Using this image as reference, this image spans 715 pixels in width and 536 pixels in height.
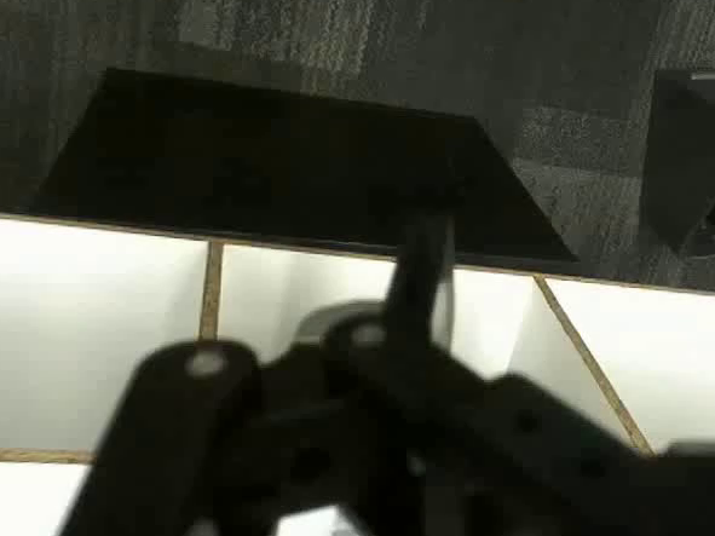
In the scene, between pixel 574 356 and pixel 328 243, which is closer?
pixel 574 356

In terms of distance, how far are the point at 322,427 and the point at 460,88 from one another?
1238mm

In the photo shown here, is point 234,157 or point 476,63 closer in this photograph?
point 234,157

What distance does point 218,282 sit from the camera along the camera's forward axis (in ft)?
2.484

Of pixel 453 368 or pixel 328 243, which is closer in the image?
pixel 453 368

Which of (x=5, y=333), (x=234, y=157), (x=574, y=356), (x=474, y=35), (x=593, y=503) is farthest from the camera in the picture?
(x=474, y=35)

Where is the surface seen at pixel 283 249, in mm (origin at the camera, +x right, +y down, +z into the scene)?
(-64, -17, 836)

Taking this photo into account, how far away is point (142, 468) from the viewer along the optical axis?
0.096 meters

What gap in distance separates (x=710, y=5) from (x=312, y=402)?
1359 mm

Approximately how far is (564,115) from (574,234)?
0.216m

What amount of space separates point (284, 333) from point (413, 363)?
76.8 centimetres

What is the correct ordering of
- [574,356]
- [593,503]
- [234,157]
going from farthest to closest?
[234,157] → [574,356] → [593,503]

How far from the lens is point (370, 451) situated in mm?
118

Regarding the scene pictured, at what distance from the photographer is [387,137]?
3.874 ft

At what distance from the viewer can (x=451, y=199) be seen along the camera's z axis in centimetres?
100.9

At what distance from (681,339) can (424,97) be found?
0.569 meters

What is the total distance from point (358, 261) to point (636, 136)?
72.6cm

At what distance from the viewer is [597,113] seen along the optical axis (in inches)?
53.22

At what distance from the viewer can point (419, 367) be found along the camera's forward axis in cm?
10.9

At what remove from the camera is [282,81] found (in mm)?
1281

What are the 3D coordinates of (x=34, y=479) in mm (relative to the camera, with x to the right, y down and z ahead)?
(-167, 111, 522)

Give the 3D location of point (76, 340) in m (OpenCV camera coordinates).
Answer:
(-0.241, 0.062, 0.848)

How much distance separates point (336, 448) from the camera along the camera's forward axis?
0.118 metres
